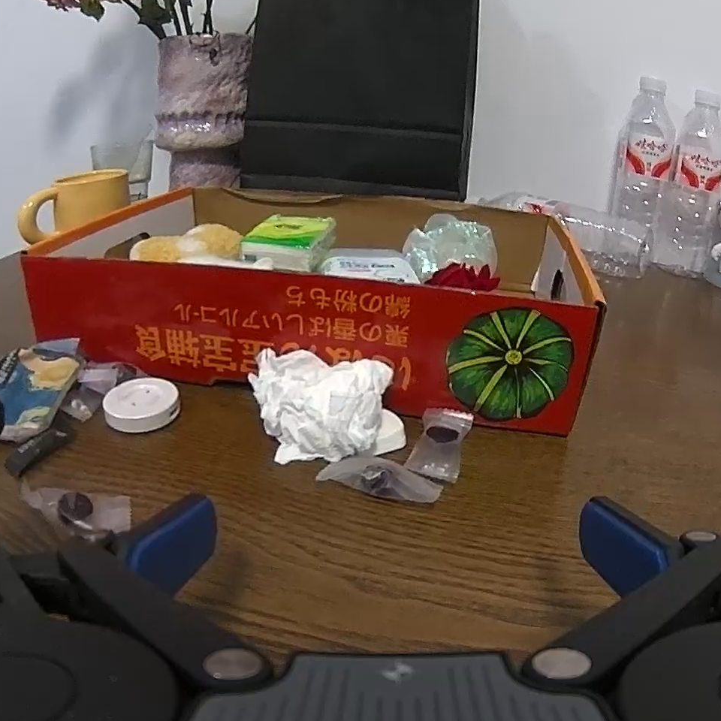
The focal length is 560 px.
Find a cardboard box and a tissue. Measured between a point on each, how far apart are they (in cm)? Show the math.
Cardboard box: at (509, 353), depth ≈ 25.8 cm
Tissue: at (321, 411), depth ≈ 24.2 cm
Difference across the image ≈ 8.9 cm
Depth difference = 25.8 − 24.2 = 1.6 cm
Straight-line distance = √(difference across the image² + depth difference²) = √(8.9² + 1.6²) = 9.0 cm
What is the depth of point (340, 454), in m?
0.244
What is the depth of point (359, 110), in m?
0.560
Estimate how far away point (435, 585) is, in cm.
18.7
